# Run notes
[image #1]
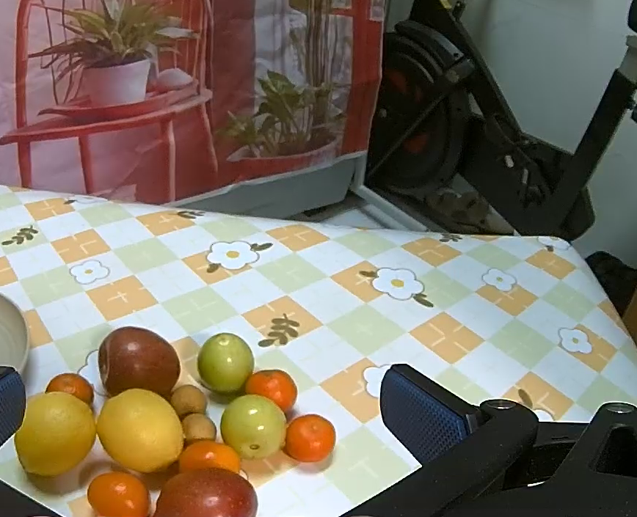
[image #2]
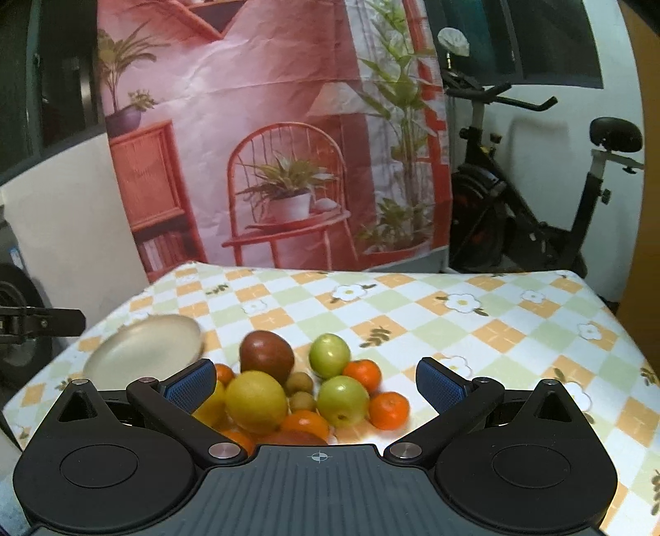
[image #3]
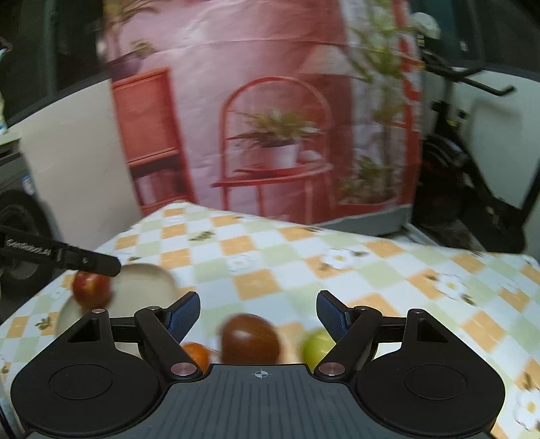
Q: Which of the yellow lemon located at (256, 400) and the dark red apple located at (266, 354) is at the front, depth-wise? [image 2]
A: The yellow lemon
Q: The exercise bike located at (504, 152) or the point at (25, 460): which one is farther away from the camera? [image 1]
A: The exercise bike located at (504, 152)
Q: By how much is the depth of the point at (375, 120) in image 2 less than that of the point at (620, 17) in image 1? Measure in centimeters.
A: 17.8 cm
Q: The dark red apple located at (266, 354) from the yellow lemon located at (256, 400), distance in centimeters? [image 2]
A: 5.9 cm
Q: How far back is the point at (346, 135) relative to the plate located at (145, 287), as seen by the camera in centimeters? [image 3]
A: 54.9 cm
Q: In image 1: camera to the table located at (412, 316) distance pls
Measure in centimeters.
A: 54.2 cm
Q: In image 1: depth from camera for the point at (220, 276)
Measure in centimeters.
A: 56.6 cm
